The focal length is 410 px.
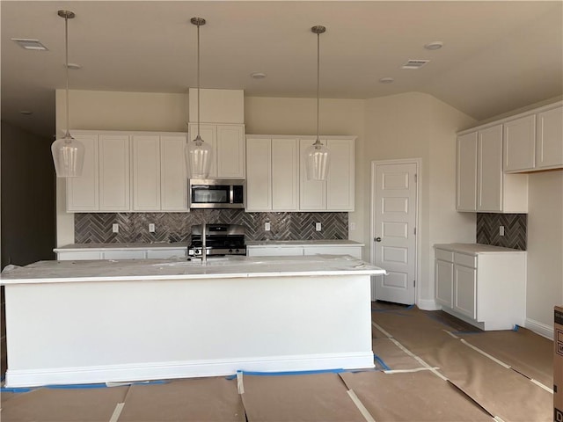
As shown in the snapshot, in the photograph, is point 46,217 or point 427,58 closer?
point 427,58

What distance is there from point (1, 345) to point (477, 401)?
4.19 m

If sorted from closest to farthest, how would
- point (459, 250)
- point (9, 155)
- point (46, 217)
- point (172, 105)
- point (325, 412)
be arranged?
point (325, 412) < point (459, 250) < point (172, 105) < point (9, 155) < point (46, 217)

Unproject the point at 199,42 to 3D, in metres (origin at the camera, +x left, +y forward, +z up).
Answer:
(0.77, 3.83, 1.59)

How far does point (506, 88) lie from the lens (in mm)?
4395

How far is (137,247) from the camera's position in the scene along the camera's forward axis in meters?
5.04

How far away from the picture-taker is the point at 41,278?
9.70 ft

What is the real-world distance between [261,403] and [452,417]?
1283 millimetres

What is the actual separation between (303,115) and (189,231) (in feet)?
7.63

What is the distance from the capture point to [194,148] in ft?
10.6

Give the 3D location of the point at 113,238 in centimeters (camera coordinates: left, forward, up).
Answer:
(229, 555, -38)

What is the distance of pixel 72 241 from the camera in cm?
548

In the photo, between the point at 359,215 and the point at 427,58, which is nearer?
the point at 427,58

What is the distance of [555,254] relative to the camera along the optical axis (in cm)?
416

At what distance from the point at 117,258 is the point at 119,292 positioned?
6.37 feet

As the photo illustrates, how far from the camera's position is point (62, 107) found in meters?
5.34

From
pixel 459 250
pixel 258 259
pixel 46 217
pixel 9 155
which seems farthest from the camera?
pixel 46 217

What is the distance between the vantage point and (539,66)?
3.81m

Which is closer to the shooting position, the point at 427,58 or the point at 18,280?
the point at 18,280

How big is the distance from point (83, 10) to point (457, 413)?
4043mm

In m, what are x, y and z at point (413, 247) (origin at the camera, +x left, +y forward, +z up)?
(-1.78, 5.48, -0.49)

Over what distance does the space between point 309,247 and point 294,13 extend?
2945mm

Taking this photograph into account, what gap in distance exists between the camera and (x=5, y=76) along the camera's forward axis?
4715mm
